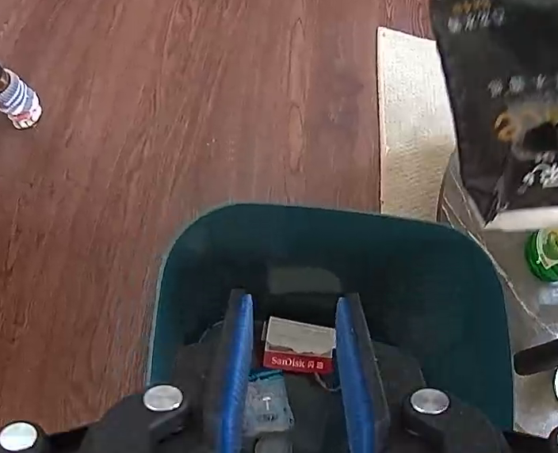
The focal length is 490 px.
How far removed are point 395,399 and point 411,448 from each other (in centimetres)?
1.2

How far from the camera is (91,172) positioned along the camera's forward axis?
586 mm

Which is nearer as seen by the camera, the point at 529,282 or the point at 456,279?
the point at 456,279

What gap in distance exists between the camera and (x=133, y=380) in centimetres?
50.6

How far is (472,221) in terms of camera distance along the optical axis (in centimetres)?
49.2

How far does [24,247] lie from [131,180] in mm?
160

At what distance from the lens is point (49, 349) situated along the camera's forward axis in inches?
19.70

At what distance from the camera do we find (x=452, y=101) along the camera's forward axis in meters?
0.128

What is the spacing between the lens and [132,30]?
0.678m

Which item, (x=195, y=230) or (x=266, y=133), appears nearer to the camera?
(x=195, y=230)

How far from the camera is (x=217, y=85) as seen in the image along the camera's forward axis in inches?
26.12

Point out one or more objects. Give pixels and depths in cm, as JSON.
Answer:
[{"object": "small red-and-white card packet", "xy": [298, 348], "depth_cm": 50.1}, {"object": "teal bin", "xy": [456, 277], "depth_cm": 33.4}, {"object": "pale blue wrapper", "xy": [268, 404], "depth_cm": 49.2}, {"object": "wooden floor", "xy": [155, 103], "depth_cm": 63.8}, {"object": "pale rug", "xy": [409, 127], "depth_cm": 68.7}]

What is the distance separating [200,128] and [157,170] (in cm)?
8.4

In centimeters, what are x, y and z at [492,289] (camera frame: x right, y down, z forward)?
(14.3, 4.4, 30.4)

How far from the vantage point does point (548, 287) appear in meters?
0.477

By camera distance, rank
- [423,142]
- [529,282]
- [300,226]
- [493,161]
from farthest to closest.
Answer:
[423,142] → [529,282] → [300,226] → [493,161]

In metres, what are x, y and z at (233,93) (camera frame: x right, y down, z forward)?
(-0.065, -0.185, 0.663)

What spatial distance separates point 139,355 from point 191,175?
23.2 centimetres
